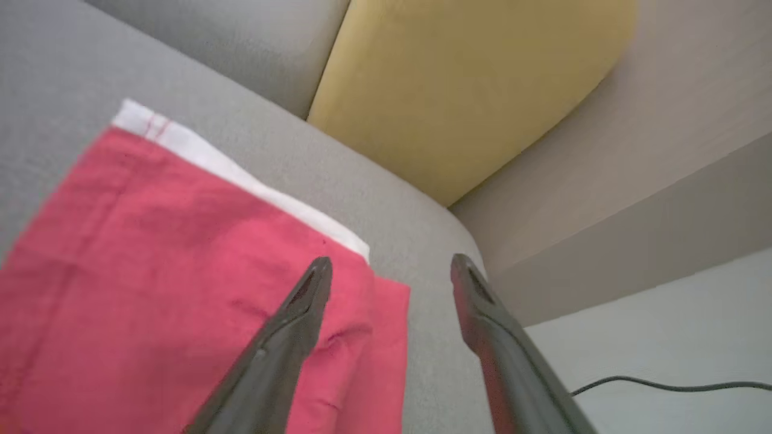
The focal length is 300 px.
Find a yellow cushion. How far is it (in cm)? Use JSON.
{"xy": [456, 76], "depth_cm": 36.1}
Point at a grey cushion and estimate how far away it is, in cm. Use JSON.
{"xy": [81, 62], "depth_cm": 20.4}
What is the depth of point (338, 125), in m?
0.44
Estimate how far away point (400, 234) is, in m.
0.33
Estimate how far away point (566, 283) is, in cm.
47.1
